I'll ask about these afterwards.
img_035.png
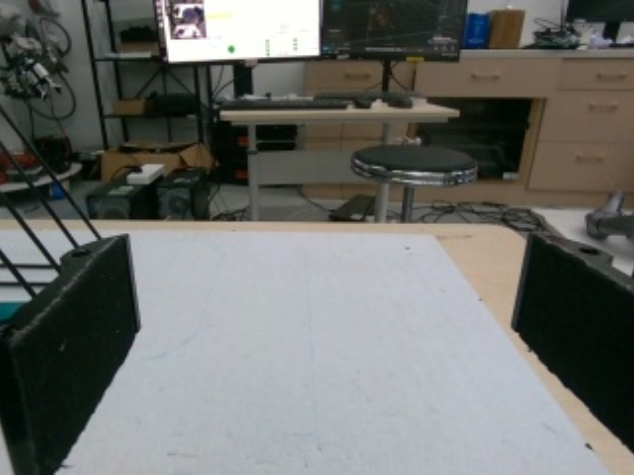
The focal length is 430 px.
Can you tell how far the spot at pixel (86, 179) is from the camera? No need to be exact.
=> 2.9 m.
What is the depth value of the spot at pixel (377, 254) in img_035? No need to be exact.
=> About 0.4 m.
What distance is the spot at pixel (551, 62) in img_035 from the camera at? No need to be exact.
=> The spot at pixel (551, 62) in img_035 sits about 2.2 m away.
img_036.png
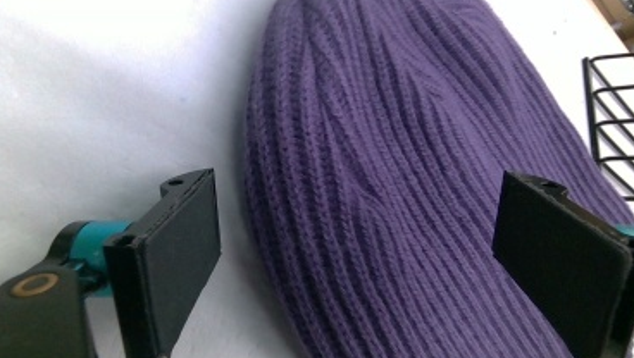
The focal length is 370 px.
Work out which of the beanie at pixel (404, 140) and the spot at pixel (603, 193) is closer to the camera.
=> Going with the beanie at pixel (404, 140).
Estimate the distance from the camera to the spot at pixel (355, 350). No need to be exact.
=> 0.1 m.
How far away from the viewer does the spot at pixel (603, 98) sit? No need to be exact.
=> I'd say 0.3 m.
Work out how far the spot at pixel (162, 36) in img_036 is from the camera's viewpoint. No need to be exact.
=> 0.1 m or so.
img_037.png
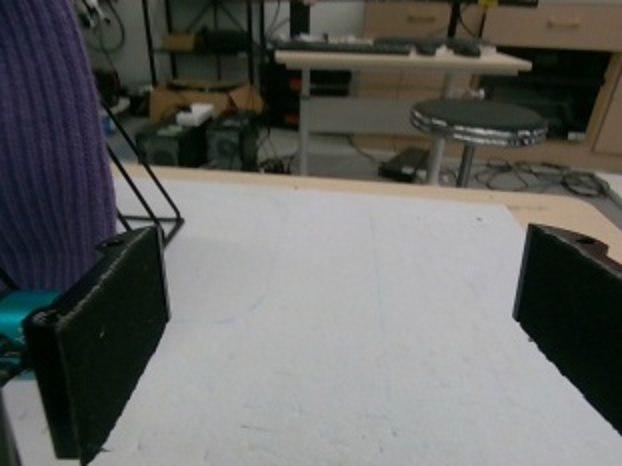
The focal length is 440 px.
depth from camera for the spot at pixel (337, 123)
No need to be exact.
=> Depth: 1.8 m.
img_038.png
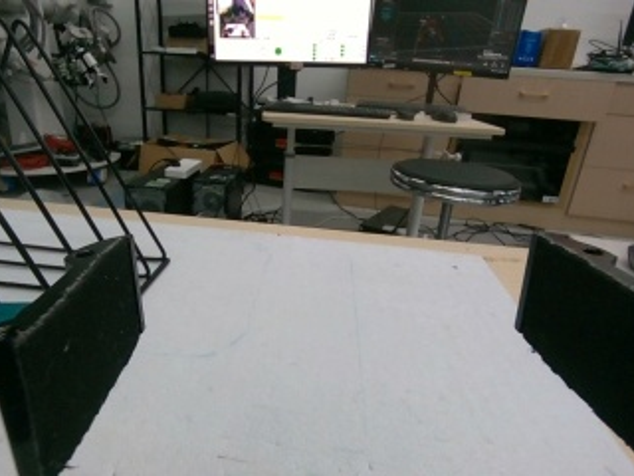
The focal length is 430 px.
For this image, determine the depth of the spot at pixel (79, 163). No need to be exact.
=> It's 2.6 m away.
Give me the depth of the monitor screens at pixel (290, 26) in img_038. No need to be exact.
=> 1.6 m from the camera.
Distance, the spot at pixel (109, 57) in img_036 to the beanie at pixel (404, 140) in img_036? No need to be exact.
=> The distance is about 0.1 m.
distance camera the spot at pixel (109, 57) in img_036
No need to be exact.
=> It's roughly 0.1 m from the lens.
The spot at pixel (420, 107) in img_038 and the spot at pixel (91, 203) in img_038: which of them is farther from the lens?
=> The spot at pixel (91, 203) in img_038 is the farther one.
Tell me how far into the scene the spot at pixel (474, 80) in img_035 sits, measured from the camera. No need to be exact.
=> I'd say 2.3 m.
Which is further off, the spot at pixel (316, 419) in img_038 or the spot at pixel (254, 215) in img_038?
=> The spot at pixel (254, 215) in img_038 is further.
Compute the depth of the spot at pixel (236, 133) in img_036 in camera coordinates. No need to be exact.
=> 0.1 m from the camera.
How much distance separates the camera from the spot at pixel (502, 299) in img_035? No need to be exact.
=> Maybe 0.3 m.
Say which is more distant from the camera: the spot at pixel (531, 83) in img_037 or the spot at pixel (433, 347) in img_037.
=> The spot at pixel (531, 83) in img_037 is deeper.
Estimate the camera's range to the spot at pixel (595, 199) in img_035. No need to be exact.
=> It's about 2.5 m away.
